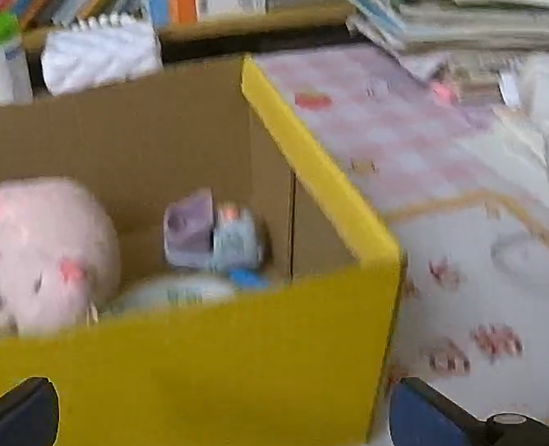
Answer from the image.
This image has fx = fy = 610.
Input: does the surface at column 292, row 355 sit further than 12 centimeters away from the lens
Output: Yes
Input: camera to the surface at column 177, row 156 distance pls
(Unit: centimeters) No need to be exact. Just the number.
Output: 41
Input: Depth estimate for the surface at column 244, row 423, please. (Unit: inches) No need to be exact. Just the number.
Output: 10
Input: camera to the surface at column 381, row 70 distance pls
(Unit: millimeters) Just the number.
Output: 685
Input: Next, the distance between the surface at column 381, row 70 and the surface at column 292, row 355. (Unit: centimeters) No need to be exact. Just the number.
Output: 52
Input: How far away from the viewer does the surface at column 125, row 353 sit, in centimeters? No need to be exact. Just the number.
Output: 20
